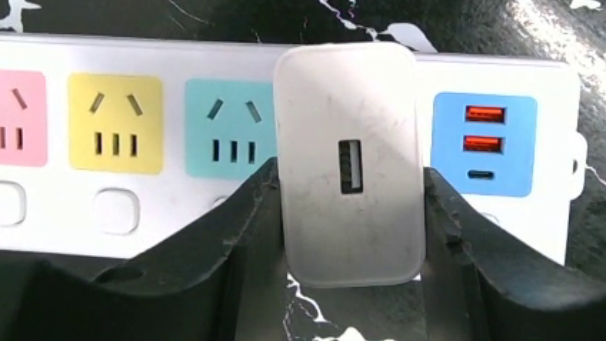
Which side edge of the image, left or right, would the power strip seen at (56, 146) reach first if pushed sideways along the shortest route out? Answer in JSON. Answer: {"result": "left"}
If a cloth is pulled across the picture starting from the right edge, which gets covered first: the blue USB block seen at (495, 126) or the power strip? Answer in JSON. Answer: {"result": "the blue USB block"}
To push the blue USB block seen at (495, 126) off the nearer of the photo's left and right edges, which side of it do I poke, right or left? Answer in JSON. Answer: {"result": "left"}
